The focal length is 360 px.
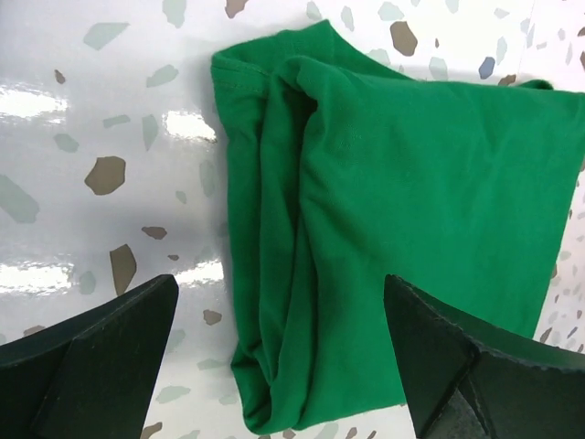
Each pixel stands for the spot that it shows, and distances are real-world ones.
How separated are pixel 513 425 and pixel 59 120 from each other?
0.581 feet

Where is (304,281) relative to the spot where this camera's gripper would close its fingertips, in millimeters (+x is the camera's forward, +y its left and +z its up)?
(13, -11, -2)

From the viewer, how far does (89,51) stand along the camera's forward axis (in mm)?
143

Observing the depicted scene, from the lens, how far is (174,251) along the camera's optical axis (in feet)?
0.58

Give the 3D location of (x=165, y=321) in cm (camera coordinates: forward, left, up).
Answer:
(13.4, 5.0, -3.7)

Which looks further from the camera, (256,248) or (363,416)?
(363,416)

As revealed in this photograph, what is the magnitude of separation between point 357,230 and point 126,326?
0.10m

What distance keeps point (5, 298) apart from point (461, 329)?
17.8cm

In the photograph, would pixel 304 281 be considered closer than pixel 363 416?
Yes

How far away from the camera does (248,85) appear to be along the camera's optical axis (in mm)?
155

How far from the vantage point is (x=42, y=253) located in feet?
0.50

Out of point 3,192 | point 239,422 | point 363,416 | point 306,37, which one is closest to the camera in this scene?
point 3,192

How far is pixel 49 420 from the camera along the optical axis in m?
0.07

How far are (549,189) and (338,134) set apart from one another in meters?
0.18

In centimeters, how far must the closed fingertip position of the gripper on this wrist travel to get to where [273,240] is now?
2.2

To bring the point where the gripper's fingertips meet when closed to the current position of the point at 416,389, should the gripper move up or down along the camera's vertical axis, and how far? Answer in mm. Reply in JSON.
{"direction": "down", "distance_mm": 27}

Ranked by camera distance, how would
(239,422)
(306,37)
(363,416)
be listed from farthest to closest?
(363,416)
(239,422)
(306,37)

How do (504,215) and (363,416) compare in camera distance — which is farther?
(363,416)

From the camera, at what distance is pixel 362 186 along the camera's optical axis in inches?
6.20

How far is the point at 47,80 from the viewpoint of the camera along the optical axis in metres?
0.14

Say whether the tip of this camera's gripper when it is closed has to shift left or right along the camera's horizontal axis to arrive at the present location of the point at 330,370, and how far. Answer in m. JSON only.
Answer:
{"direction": "right", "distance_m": 0.024}

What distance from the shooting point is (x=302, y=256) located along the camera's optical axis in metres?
0.16

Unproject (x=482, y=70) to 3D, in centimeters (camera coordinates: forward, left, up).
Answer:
(23.0, -12.0, 9.9)

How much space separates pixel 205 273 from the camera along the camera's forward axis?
185mm

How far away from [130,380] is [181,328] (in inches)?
3.27

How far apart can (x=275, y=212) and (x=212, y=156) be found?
0.04 metres

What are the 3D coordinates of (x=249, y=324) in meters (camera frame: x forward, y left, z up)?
(0.187, 0.026, -0.054)
